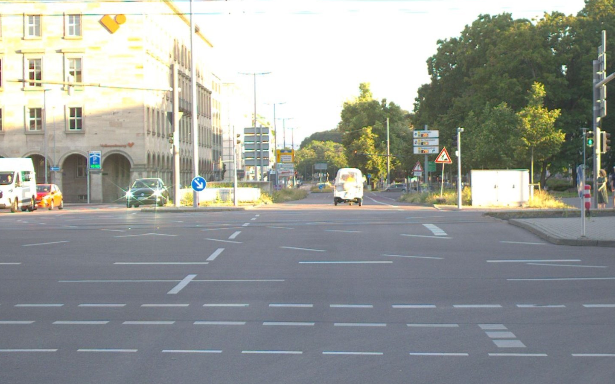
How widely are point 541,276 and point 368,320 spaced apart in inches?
229

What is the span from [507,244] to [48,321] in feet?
43.9

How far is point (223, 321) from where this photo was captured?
590 inches

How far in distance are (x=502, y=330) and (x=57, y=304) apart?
17.3 ft

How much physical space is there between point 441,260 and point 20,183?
50080 mm

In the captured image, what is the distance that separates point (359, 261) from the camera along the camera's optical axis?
75.8 ft

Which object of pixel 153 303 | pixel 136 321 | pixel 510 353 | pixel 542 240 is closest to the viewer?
pixel 510 353

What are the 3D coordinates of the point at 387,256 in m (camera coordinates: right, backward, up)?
(1.33, -24.40, -1.06)

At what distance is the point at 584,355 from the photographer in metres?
12.5

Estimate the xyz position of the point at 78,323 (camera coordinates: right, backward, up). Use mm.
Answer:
(-2318, -14830, -1318)

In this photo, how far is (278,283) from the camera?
1918cm

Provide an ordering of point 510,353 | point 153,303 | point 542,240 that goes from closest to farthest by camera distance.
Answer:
1. point 510,353
2. point 153,303
3. point 542,240

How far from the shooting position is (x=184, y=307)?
16350 millimetres

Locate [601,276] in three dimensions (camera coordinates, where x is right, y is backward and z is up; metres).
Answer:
(4.07, -20.12, -1.16)

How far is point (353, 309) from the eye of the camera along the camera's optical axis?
16214 mm

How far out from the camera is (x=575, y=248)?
2537cm

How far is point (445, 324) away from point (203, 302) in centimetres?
327

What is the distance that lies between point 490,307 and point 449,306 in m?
0.47

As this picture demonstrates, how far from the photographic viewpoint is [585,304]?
1669 centimetres

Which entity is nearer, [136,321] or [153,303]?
[136,321]

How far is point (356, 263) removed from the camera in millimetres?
22789
